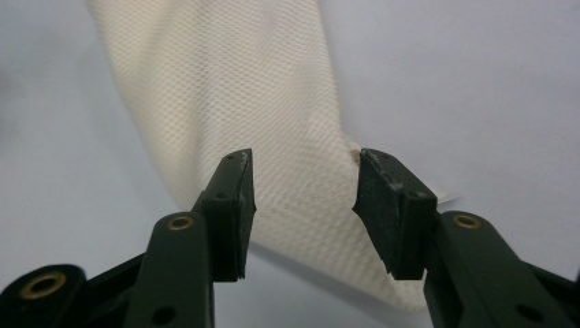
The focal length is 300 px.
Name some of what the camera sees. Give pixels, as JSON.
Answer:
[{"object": "mesh-textured cloth", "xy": [274, 137]}]

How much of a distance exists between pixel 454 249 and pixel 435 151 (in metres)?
0.118

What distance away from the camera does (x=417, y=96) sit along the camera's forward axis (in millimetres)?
182

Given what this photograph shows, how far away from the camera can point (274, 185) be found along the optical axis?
0.176m

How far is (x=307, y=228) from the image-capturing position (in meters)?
0.159

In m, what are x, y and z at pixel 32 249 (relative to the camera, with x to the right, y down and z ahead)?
(-0.178, 0.059, 0.204)

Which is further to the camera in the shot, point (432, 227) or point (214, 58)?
point (214, 58)

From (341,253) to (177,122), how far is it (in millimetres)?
139

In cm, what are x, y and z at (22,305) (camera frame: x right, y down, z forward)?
(-4.6, 2.4, 5.1)

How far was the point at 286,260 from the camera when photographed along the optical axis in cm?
16.1

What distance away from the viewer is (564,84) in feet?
0.534

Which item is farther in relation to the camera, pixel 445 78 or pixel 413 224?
pixel 445 78

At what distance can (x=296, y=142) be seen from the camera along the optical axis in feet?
0.602

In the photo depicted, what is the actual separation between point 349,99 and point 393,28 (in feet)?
0.213

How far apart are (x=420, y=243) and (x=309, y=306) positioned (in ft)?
0.306

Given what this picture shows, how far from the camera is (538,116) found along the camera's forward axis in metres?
0.159

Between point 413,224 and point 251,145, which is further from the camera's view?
point 251,145

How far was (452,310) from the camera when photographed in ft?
0.202
